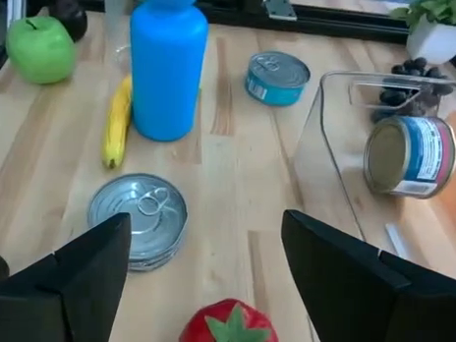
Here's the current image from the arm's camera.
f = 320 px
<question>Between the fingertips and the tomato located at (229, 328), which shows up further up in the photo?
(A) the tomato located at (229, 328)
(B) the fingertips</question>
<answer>B</answer>
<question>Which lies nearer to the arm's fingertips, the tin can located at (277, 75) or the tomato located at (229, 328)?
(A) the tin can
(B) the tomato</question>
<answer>B</answer>
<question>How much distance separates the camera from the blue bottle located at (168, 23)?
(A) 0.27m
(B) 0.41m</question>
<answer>A</answer>
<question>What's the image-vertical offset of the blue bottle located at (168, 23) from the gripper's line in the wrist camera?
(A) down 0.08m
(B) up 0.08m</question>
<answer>B</answer>
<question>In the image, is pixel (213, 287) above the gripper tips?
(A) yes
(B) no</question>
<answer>B</answer>
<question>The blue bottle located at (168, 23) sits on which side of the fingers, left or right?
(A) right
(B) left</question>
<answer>B</answer>
